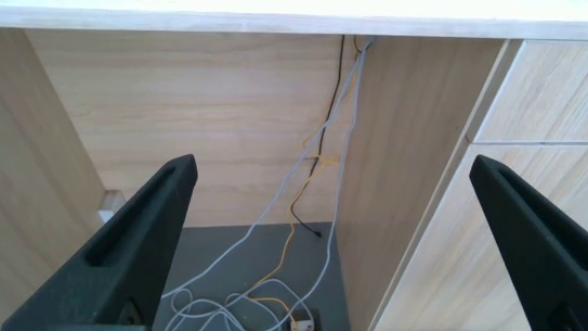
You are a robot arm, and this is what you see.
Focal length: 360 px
Operator: What's the depth of the spot at column 214, row 175 in this frame? Give it in cm.
Robot: About 112.6 cm
Operator: Depth estimate for the spot at column 455, row 200, please. Give it in cm.
Robot: About 48.1 cm
Operator: How long would a straight line from the spot at column 455, row 200 to the spot at column 233, row 266 be? Give it in cm.
Robot: About 87.2 cm
Operator: So how far away from us is the spot at column 348, row 227 in this picture? Give it in cm.
Robot: About 106.7 cm
